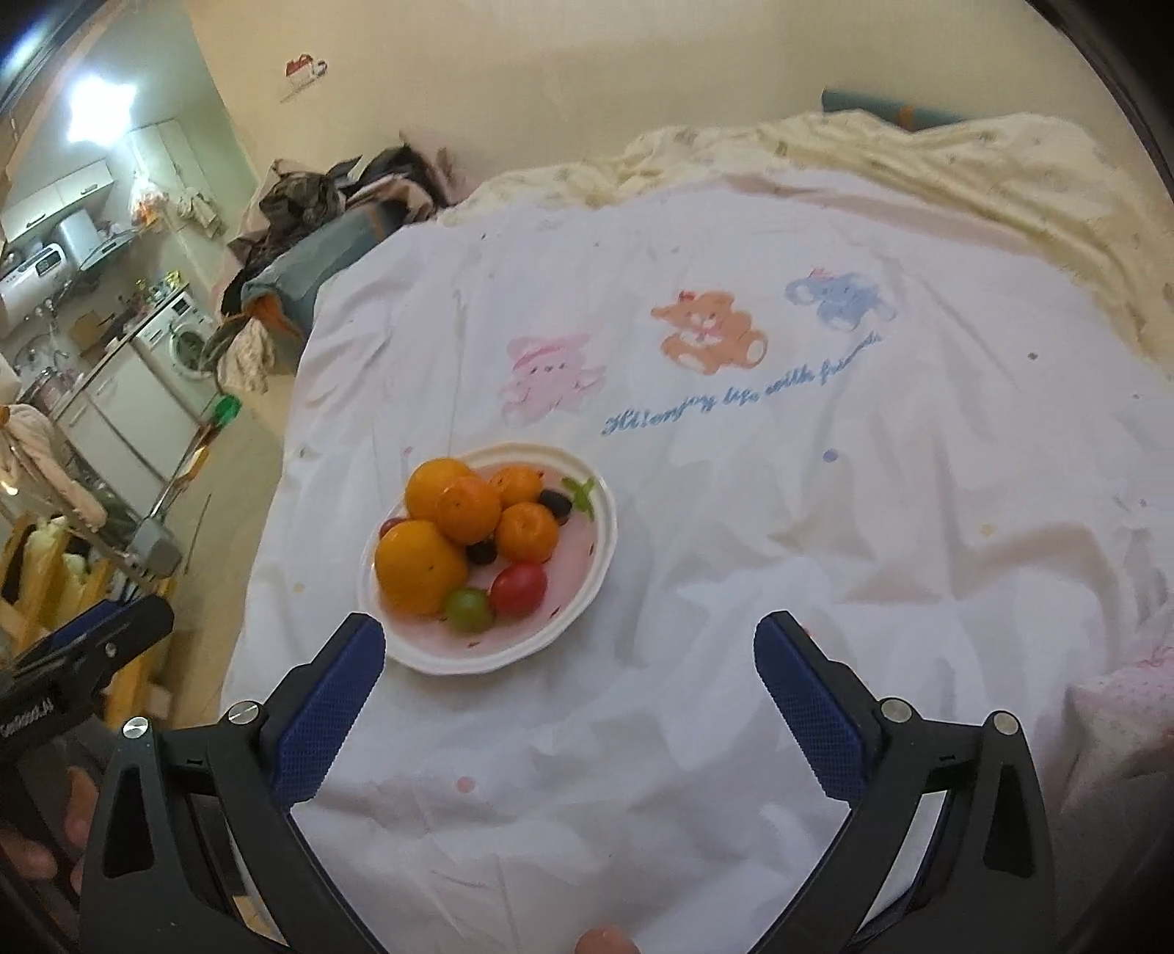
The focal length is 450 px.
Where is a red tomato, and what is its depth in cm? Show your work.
Pixel: (519, 588)
Edges: (490, 590), (546, 590)
Apparent size = 546 - 490 = 56 px
Real size ≈ 3.5 cm
Depth = focal length * real size / apparent size = 450 * 3.5 / 56 = 28.1 cm
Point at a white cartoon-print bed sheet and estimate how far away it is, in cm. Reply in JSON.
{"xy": [845, 409], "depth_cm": 29.6}
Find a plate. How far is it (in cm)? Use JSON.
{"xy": [425, 647], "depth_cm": 27.2}
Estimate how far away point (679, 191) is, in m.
0.71
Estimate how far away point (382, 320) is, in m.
0.61
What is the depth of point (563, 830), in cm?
17.4
